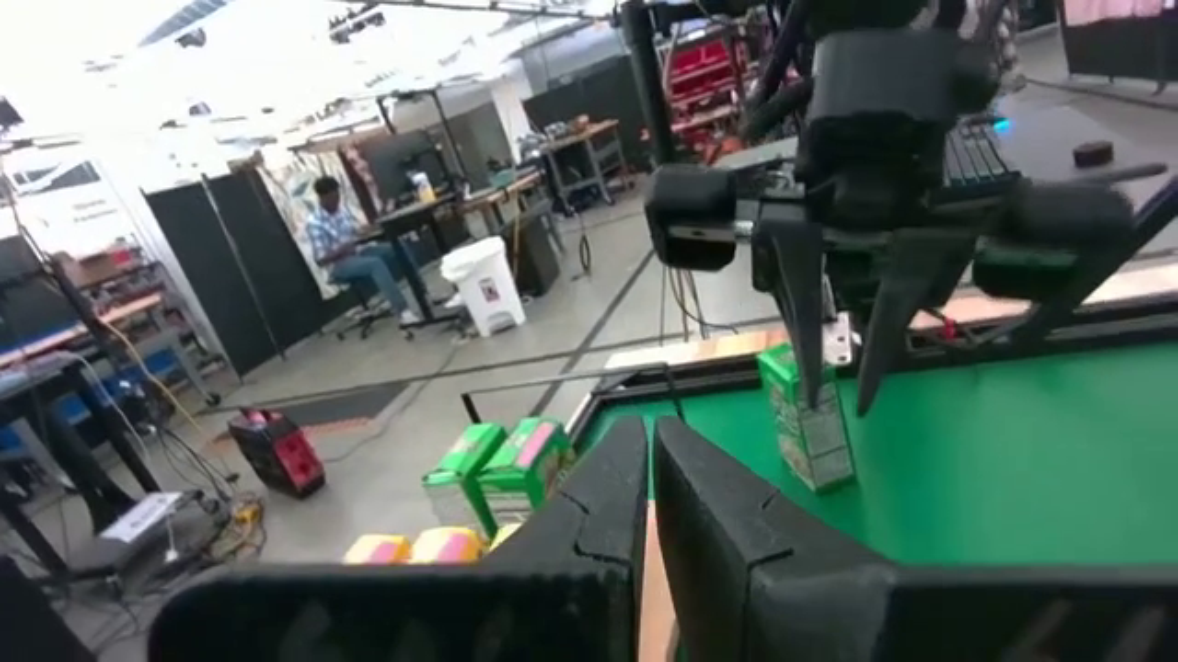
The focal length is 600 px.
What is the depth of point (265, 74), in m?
5.08
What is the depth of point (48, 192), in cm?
435.4
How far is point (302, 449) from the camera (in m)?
2.87
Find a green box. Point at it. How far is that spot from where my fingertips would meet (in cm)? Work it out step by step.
Where the fingertips would meet: pixel (649, 441), depth ≈ 11.0 cm
Green box: pixel (812, 429), depth ≈ 51.9 cm
Ahead = object depth - fingertip depth = 51.9 - 11.0 = 40.9 cm
Right of the fingertips ≈ 18.0 cm
Down from the fingertips ≈ 6.2 cm
Straight-line distance = √(ahead² + right² + down²) = √(40.9² + 18.0² + 6.2²) = 45.1 cm
